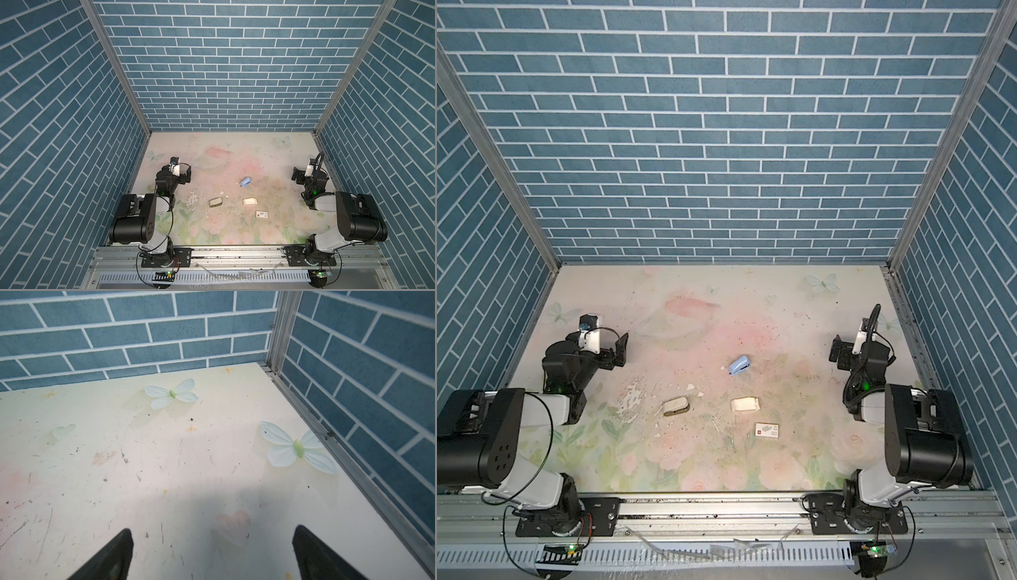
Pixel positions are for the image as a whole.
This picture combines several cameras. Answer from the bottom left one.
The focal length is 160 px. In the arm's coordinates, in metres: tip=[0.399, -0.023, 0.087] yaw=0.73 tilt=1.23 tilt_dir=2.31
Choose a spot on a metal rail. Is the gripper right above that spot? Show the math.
Metal rail: at (350, 463)
Spot straight below the gripper: (211, 562)
Offset right in the image ~ 0.200 m
Offset up in the image ~ 0.110 m
Image right, in the arm's axes = (cos(yaw), sin(yaw)) = (cos(0.73), sin(0.73)) = (0.745, 0.667)
Image up, in the arm's axes = (-sin(yaw), cos(yaw)) = (-0.667, 0.745)
Move = offset right * image right + offset up * image up = 0.200 * (0.745, 0.667) + 0.110 * (-0.667, 0.745) = (0.076, 0.215) m
Goal = tip + move = (0.399, -0.023) + (0.076, 0.215) = (0.475, 0.192) m
Distance to move = sqrt(0.076**2 + 0.215**2) = 0.228 m
Lined up (within 0.02 m)? 0.228 >= 0.02, so no
